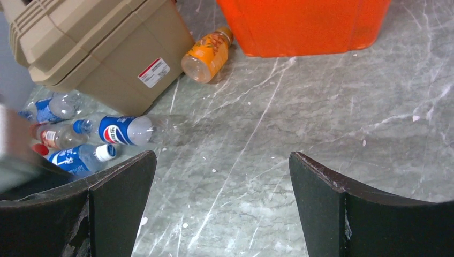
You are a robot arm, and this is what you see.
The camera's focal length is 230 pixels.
Shifting the gripper to the camera's left: is that moving closer to the white cap at [106, 152]?
(A) no
(B) yes
B
To slide the small orange bottle at [204, 60] away from the white cap at [106, 152], which way should I push it, left or right, from the camera's view?
(A) right
(B) left
A
